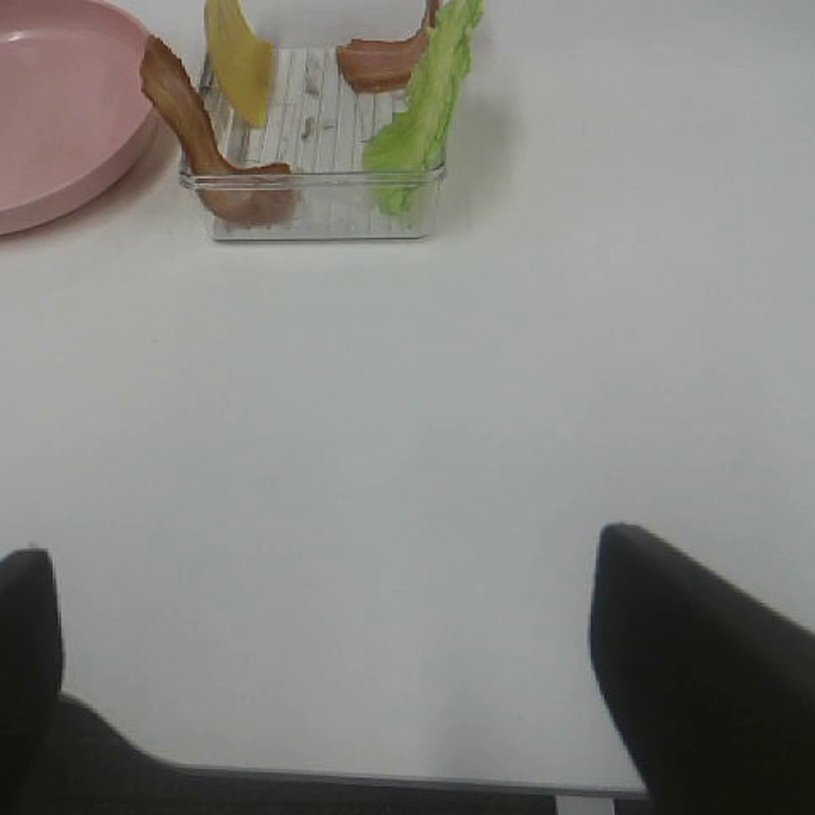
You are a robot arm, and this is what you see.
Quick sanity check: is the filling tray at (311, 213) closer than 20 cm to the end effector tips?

no

